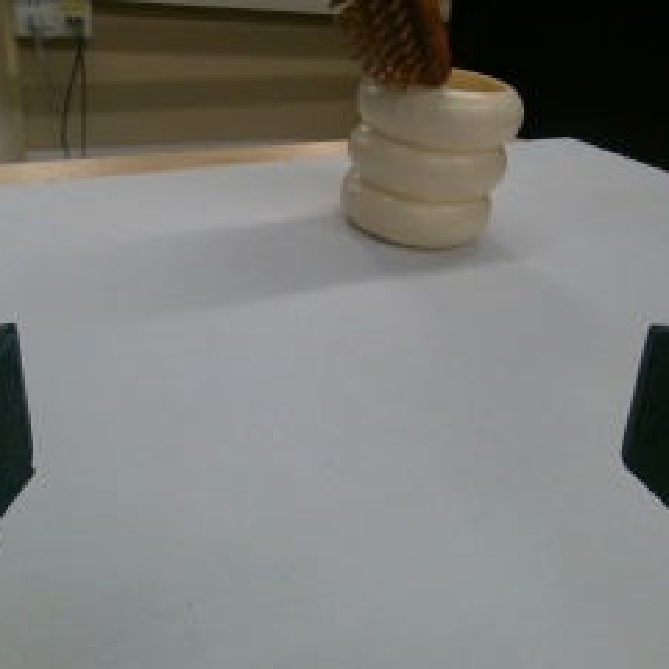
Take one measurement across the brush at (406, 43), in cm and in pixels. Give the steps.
True size ≈ 5.5 cm
Endpoints: (352, 43), (447, 43)
Apparent size = 447 − 352 = 95 px
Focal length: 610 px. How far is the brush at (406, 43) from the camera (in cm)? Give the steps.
Depth = focal length × true size ÷ apparent size = 610 × 5.5 ÷ 95 = 35.3 cm
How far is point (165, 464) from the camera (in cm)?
21.9
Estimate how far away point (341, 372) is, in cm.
27.6
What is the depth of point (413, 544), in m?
0.199
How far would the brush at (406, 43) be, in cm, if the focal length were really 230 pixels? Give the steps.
Depth = focal length × true size ÷ apparent size = 230 × 5.5 ÷ 95 = 13.3 cm
